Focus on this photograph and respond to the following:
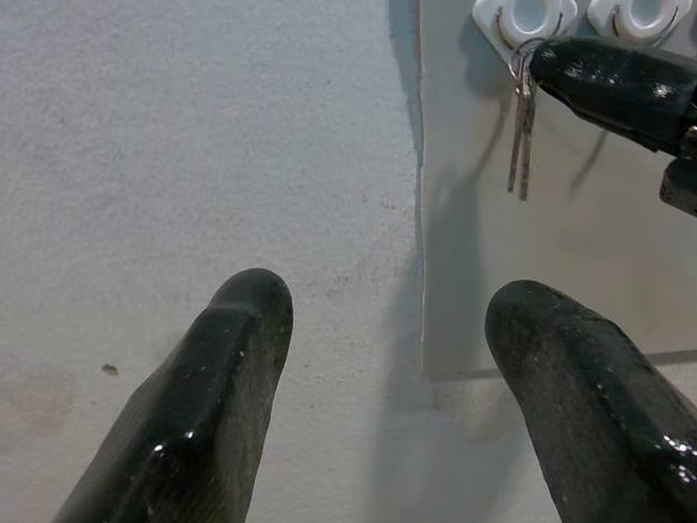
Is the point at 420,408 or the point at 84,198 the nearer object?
the point at 84,198

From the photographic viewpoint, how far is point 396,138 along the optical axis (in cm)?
25.3

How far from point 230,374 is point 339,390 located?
25.4 centimetres

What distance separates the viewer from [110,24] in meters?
0.224

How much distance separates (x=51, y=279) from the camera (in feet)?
0.871

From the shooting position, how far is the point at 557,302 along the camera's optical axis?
0.083 metres

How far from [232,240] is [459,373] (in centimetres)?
17.2

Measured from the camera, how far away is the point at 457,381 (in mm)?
315

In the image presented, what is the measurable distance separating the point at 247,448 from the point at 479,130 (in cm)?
22.3

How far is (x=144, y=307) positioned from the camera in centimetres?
27.5

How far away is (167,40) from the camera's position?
9.00 inches

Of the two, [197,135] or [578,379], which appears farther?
[197,135]

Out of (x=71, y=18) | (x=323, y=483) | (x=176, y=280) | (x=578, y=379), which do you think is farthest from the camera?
(x=323, y=483)

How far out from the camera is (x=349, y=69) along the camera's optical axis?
0.791 ft

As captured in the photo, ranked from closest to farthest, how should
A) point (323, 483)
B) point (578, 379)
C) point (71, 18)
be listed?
point (578, 379), point (71, 18), point (323, 483)

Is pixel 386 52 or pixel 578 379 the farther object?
pixel 386 52

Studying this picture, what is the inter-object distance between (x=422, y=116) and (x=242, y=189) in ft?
0.344

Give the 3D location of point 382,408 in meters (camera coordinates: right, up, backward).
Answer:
(0.023, -0.100, -0.316)

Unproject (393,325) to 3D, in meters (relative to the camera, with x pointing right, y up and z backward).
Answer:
(0.029, -0.040, -0.294)

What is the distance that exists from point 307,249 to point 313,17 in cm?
12.2

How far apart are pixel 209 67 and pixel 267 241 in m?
0.095

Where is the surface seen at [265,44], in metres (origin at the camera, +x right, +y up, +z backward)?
(-0.042, 0.109, -0.234)

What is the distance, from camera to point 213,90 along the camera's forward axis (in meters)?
0.238
